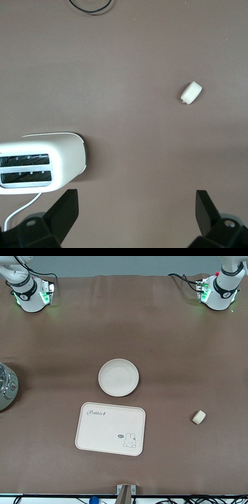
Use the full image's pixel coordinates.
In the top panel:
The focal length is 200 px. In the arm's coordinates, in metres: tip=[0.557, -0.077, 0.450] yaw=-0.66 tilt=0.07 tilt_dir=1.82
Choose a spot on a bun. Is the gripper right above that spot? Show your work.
Bun: at (191, 93)
Going straight down, the gripper lands at: (154, 139)
Offset right in the picture: about 0.108 m
Offset up in the picture: about 0.133 m
Picture right, in the arm's axes = (cos(yaw), sin(yaw)) = (cos(-0.66), sin(-0.66)) = (0.790, -0.613)
Picture up, in the arm's axes = (-sin(yaw), cos(yaw)) = (0.613, 0.790)
Move = offset right * picture right + offset up * picture up = 0.108 * (0.790, -0.613) + 0.133 * (0.613, 0.790) = (0.167, 0.039) m
Goal = tip + move = (0.557, -0.077) + (0.167, 0.039) = (0.724, -0.038) m
Length of the move = sqrt(0.167^2 + 0.039^2) = 0.171 m
Lined up (within 0.02 m)? 0.171 >= 0.02, so no
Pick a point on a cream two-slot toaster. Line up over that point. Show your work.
Cream two-slot toaster: at (32, 168)
Going straight down, the gripper lands at: (154, 139)
Offset right in the picture: about -0.305 m
Offset up in the picture: about -0.056 m
Picture right, in the arm's axes = (cos(yaw), sin(yaw)) = (cos(-0.66), sin(-0.66)) = (0.790, -0.613)
Picture up, in the arm's axes = (-sin(yaw), cos(yaw)) = (0.613, 0.790)
Move = offset right * picture right + offset up * picture up = -0.305 * (0.790, -0.613) + (-0.056) * (0.613, 0.790) = (-0.275, 0.143) m
Goal = tip + move = (0.557, -0.077) + (-0.275, 0.143) = (0.282, 0.066) m
Length of the move = sqrt((-0.275)^2 + 0.143^2) = 0.310 m
Lined up to begin with (within 0.02 m)? 0.310 >= 0.02, so no
